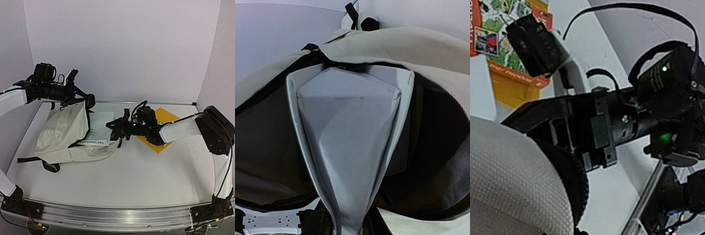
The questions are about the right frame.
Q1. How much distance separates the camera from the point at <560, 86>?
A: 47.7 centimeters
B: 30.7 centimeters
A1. B

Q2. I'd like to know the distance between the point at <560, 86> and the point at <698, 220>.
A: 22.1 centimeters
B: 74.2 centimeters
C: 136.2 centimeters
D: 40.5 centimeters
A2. B

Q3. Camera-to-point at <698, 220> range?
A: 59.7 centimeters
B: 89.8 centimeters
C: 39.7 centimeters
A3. B

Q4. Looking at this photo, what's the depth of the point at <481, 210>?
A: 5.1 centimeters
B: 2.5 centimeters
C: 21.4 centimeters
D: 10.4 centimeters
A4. D

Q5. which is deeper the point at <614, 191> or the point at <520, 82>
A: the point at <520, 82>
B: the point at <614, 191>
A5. B

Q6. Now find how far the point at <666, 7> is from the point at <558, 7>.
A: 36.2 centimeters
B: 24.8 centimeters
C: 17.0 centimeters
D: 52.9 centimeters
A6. B

